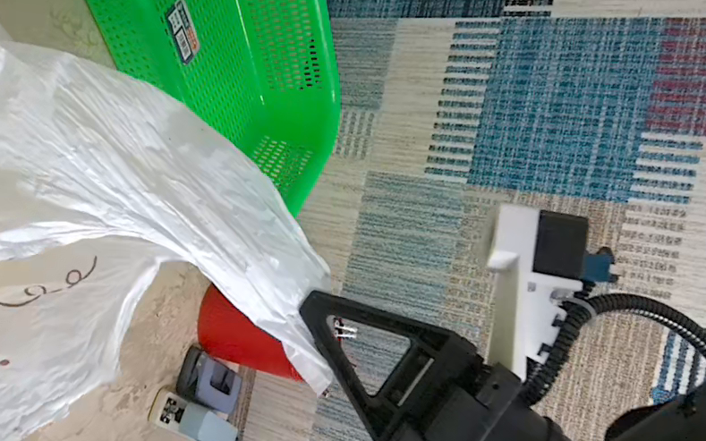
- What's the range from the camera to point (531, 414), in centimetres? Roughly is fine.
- 30 centimetres.
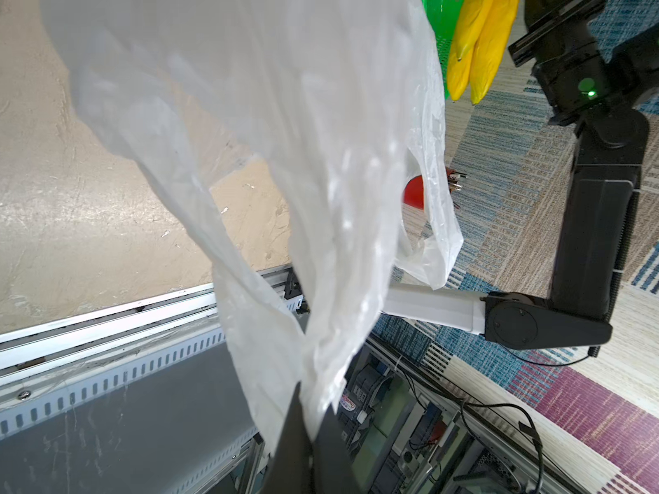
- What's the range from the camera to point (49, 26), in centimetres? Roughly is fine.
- 18 centimetres.
